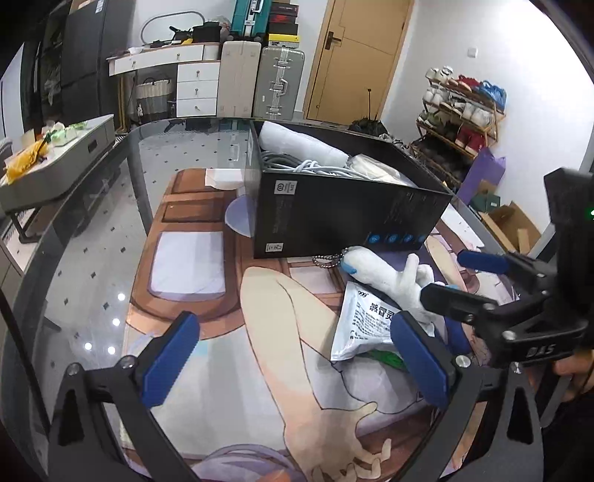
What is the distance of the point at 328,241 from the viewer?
0.18m

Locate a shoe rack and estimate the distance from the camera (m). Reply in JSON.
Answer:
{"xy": [463, 108], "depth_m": 1.022}

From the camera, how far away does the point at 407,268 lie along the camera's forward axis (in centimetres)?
15.5

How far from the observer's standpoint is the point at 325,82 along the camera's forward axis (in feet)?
6.28

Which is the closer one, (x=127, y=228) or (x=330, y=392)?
(x=330, y=392)

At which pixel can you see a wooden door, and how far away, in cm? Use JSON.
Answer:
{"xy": [356, 59], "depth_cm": 173.1}

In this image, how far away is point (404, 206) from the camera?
17.1 centimetres

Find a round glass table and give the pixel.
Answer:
(92, 230)

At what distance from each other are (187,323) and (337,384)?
0.305 feet

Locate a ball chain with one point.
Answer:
(327, 259)

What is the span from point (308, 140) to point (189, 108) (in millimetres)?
1875

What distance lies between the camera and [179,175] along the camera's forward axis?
24.1cm

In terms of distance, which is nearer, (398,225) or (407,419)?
(407,419)

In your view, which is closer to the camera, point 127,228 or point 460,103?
point 127,228

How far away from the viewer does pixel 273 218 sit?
0.15 m

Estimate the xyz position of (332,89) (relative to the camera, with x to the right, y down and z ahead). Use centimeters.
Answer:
(38.5, -167.3, 198.6)

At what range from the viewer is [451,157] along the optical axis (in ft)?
4.41

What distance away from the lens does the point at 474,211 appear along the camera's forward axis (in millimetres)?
1085

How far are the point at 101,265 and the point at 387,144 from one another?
2.868 feet

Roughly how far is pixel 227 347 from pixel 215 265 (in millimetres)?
65

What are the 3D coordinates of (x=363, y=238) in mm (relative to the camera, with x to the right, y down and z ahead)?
(57, -7, 188)
